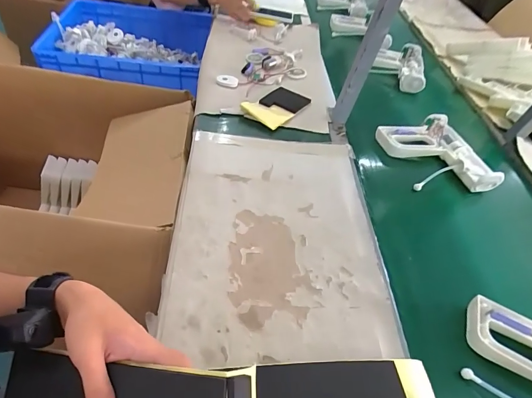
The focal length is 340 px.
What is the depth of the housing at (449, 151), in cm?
72.8
